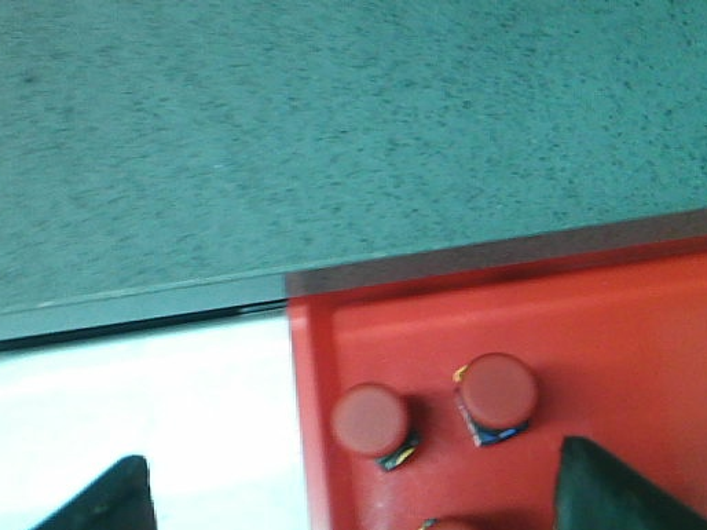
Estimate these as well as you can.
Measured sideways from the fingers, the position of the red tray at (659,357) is 17 cm right.
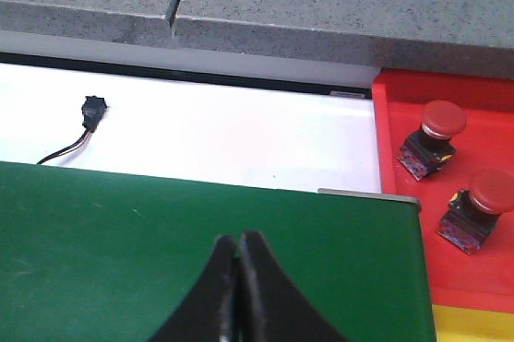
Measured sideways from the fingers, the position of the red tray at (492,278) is 21 cm right.
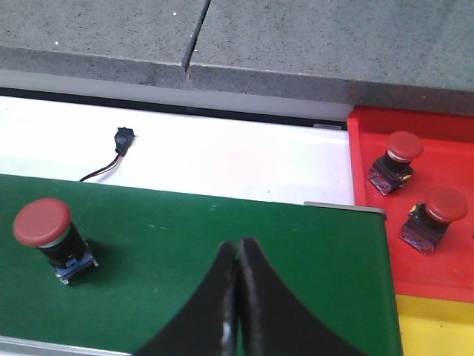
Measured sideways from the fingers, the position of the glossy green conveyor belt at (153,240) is 8 cm left.
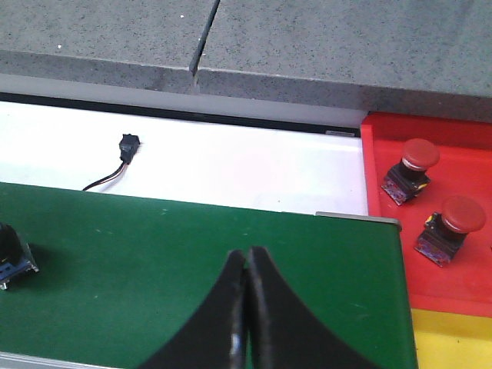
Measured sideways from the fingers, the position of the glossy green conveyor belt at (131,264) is 10 cm left.
